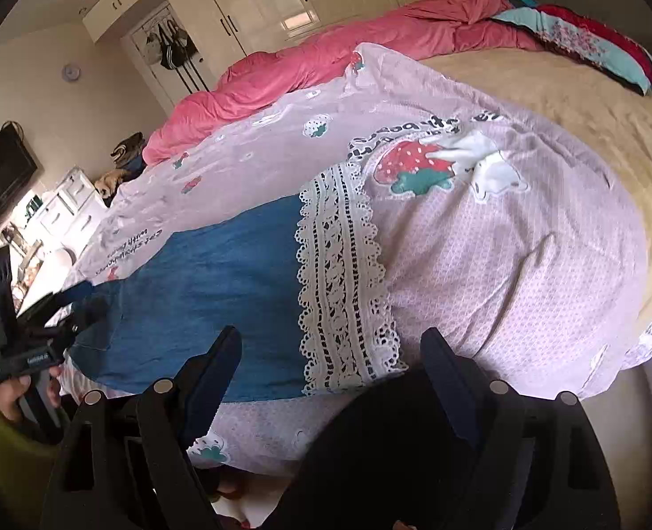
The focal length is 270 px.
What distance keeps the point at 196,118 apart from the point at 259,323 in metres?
0.883

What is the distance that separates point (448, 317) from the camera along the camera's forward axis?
0.153 meters

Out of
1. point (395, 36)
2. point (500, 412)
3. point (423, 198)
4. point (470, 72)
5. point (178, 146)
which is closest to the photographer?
point (500, 412)

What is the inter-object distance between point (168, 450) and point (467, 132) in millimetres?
367

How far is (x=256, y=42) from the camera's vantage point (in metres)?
1.910

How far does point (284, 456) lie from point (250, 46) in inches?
116.17

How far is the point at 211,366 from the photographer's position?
0.271ft

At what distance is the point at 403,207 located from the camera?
0.696ft

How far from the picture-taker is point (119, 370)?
0.238 m

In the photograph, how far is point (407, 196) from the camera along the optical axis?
21.8 centimetres

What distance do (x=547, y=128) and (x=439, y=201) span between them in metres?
0.217

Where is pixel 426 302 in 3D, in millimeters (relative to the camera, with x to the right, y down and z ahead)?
(63, 24, 162)

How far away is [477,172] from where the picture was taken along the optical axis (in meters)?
0.203

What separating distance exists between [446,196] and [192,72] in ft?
11.854

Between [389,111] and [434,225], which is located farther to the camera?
[389,111]

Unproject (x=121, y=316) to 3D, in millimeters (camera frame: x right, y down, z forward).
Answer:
(-279, 72, 289)

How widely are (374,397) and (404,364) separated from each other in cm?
2.6

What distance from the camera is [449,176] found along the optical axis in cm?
21.9

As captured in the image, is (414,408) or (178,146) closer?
(414,408)

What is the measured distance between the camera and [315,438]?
0.535ft

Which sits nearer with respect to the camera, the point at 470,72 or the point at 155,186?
the point at 470,72

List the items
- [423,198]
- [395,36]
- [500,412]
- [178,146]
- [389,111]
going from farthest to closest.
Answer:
[178,146] → [395,36] → [389,111] → [423,198] → [500,412]

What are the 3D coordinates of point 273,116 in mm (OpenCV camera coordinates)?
(-131, -365, 594)
